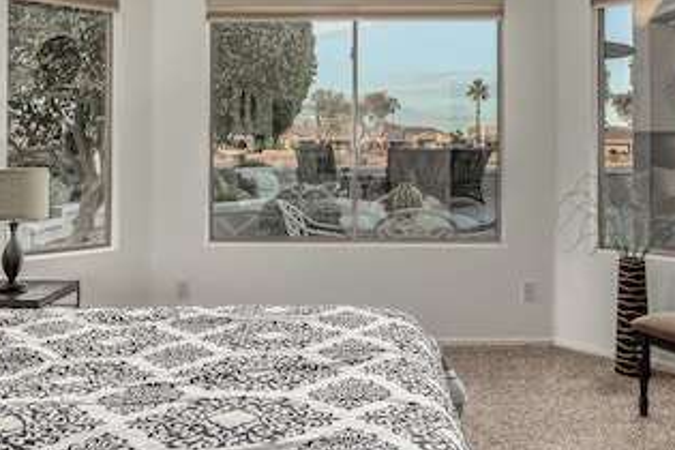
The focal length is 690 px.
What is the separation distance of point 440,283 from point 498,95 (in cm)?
122

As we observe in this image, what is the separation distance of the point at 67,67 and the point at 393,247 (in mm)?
2195

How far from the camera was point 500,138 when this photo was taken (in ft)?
13.8

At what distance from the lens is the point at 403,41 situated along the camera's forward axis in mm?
4218

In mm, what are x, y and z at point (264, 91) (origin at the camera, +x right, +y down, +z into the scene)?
(-459, -857, 4288)

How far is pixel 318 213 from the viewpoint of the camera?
4.38 m

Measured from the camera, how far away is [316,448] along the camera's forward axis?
1410 millimetres

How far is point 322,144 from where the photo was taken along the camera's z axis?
14.2 feet

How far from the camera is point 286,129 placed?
4.33 meters

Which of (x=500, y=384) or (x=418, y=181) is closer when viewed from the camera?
(x=500, y=384)

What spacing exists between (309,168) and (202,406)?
111 inches

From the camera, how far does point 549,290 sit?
4.26m

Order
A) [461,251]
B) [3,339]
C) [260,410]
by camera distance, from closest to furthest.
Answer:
1. [260,410]
2. [3,339]
3. [461,251]

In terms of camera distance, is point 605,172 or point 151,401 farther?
point 605,172

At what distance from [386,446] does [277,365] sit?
587 mm

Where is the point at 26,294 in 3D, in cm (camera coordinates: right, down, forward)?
(-141, 30, 321)

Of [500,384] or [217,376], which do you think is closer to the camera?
[217,376]

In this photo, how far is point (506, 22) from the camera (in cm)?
409

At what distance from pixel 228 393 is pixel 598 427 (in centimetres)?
199

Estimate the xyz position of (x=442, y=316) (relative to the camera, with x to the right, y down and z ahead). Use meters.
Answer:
(0.65, 0.54, 4.28)

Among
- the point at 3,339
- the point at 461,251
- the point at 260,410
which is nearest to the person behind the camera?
the point at 260,410

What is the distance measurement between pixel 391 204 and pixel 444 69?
0.92 m

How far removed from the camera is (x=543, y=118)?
4121 millimetres
